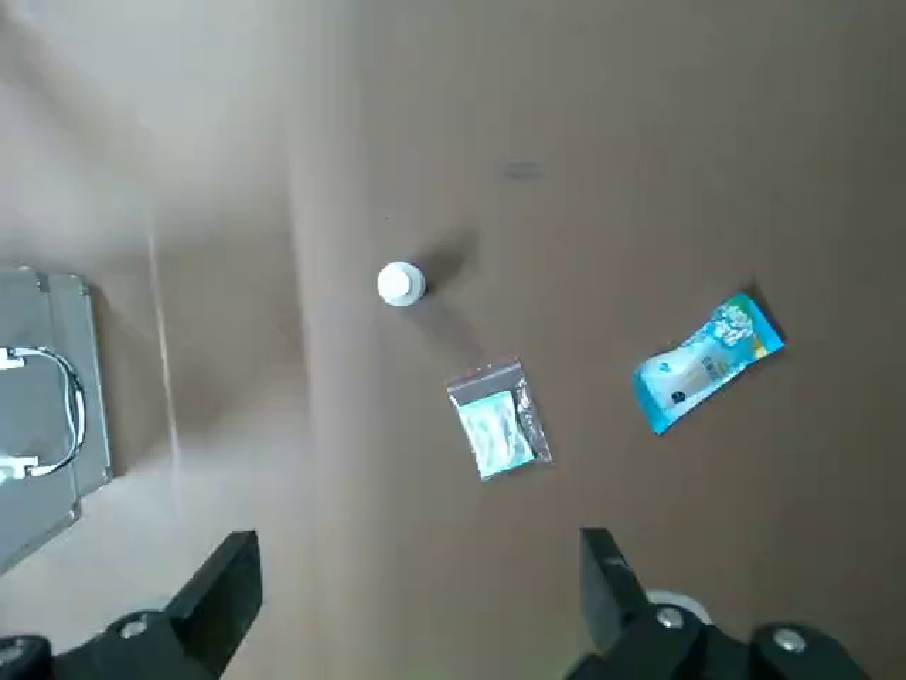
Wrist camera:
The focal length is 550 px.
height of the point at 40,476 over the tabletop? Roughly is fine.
126 mm.

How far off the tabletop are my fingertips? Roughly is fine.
483 mm.

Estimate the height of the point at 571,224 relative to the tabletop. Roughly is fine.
0 mm.

